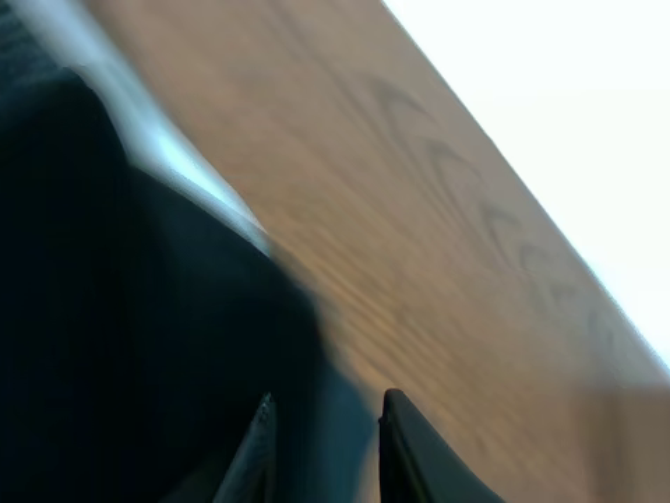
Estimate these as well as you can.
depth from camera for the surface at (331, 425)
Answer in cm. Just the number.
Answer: 30.8
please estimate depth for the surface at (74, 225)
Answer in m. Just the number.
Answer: 0.210
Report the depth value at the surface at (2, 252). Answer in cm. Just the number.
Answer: 18.7
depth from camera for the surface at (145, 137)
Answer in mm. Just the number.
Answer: 244
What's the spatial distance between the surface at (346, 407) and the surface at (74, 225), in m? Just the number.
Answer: 0.213
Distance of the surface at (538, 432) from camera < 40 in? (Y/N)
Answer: Y
